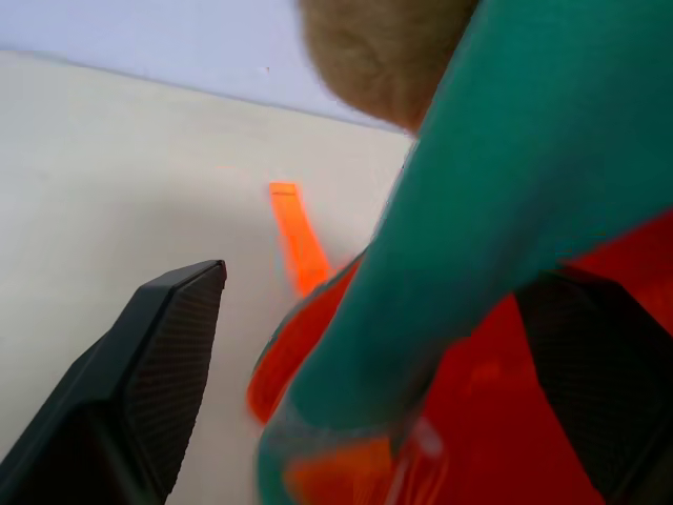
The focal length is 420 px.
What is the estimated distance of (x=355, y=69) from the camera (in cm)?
9.6

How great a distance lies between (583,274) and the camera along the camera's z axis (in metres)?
0.081

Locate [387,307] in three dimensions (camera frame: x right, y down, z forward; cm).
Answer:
(1.0, 1.0, 7.3)

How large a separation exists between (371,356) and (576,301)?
1.54 inches

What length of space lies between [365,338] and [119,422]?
0.041 metres

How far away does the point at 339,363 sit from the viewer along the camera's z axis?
79mm

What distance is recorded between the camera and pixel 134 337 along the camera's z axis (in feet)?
0.209

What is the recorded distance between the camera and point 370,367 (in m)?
0.079

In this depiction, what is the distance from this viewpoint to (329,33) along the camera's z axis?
0.306ft

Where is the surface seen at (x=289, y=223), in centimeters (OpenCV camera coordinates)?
(-3.2, -2.2, 32.7)

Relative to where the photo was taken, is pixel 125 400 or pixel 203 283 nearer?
pixel 125 400

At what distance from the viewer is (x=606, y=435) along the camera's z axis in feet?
0.225

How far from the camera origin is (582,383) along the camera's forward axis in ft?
0.242

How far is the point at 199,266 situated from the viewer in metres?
0.096

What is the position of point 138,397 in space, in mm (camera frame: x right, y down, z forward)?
(-28, 21, 60)

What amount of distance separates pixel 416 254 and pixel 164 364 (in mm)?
45

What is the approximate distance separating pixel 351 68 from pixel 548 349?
76 mm

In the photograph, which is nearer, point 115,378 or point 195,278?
point 115,378
